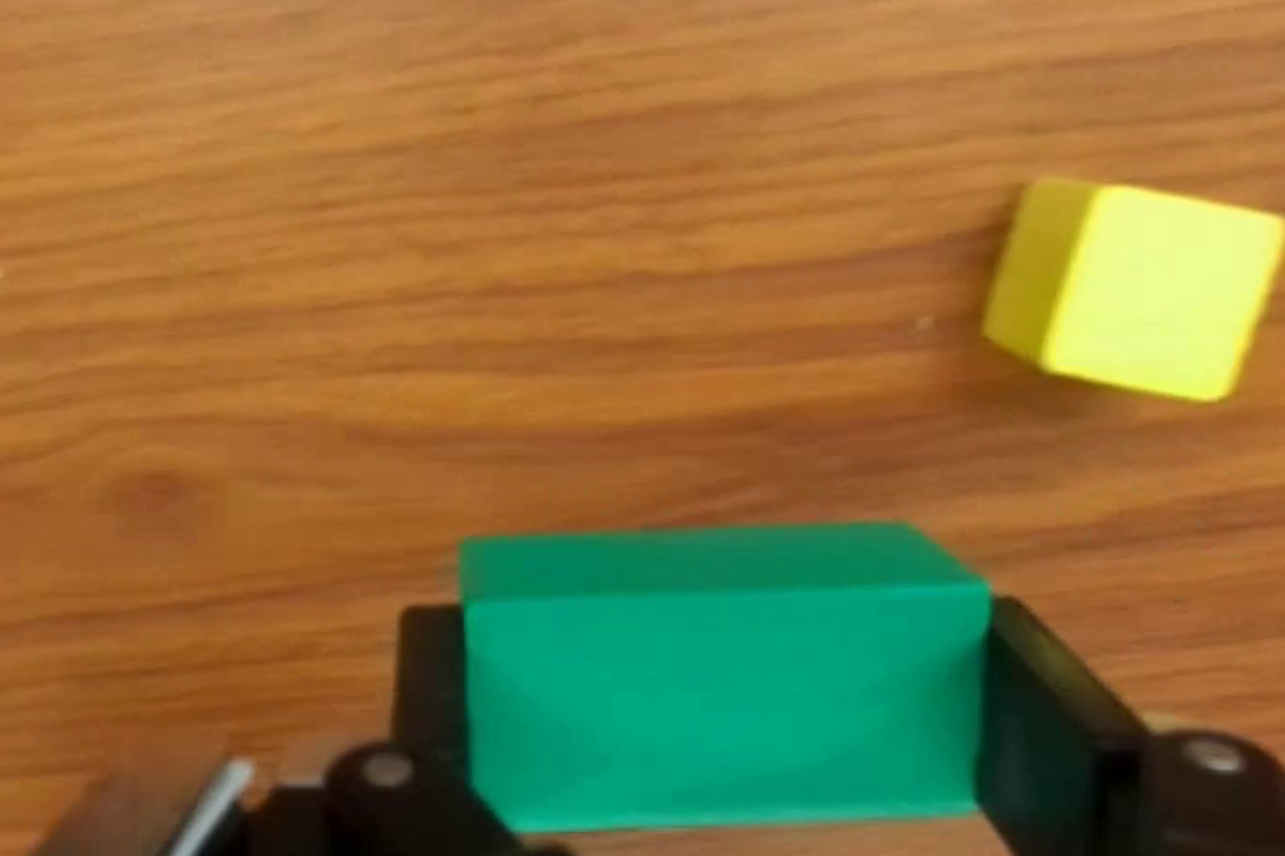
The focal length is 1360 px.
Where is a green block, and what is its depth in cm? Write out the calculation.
Location: (725, 716)
Endpoints: (723, 529), (734, 823)
Apparent span = sqrt((734 - 723)^2 + (823 - 529)^2) = 294 px
Real span: about 3.7 cm
Depth = focal length * real span / apparent span = 1360 * 3.7 / 294 = 17.1 cm
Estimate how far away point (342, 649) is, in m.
0.26
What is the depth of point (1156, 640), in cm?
25.5
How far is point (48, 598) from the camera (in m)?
0.26
